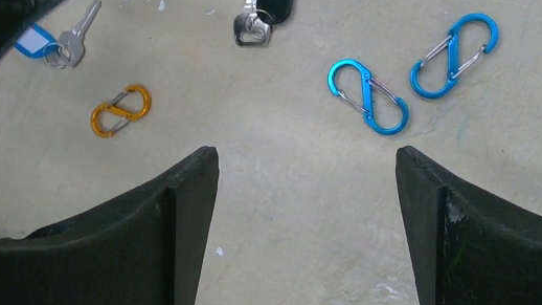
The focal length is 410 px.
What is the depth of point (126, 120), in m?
0.281
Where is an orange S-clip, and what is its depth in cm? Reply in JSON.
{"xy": [110, 106], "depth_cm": 28.3}
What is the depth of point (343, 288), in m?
0.242
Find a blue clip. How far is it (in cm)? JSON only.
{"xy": [368, 82], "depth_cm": 22.6}
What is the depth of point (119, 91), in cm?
28.4
